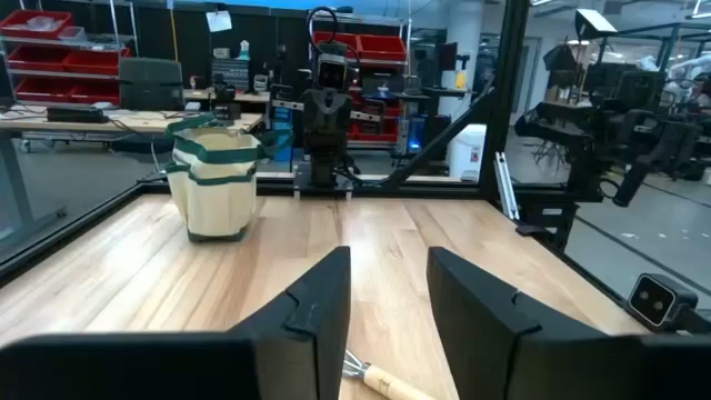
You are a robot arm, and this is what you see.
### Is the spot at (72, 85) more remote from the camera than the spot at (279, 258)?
yes

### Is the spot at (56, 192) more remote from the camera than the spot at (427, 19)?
no

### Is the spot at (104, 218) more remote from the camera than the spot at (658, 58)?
no

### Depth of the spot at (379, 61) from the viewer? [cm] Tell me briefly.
438 cm, roughly.

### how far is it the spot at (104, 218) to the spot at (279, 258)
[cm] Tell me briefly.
Close to 33 cm.

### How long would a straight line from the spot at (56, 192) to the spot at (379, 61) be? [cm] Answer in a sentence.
That's roughly 355 cm.

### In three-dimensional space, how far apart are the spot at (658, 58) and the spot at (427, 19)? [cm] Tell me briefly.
Roughly 314 cm in a straight line.

